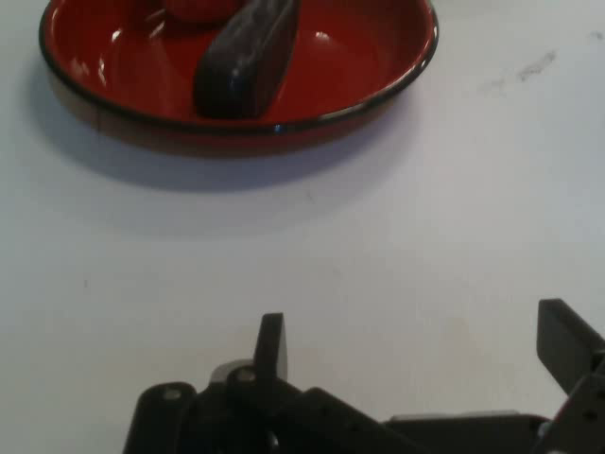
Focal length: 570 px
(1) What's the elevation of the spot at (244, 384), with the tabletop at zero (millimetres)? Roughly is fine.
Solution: 97
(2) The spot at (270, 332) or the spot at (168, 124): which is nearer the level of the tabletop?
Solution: spot at (168, 124)
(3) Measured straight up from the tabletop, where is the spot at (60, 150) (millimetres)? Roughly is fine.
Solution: 0
